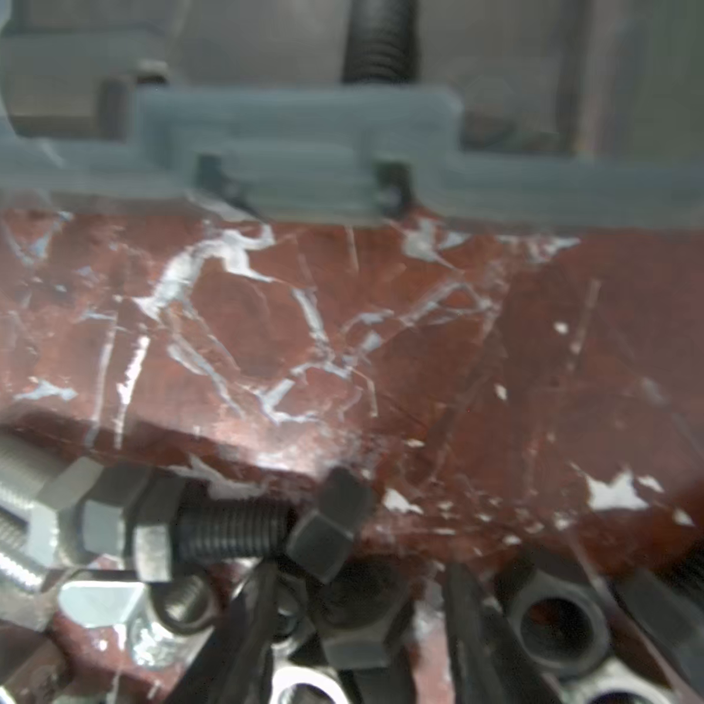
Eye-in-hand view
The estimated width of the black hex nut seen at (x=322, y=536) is 0.01 meters.
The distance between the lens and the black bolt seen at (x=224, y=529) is 0.10 meters.
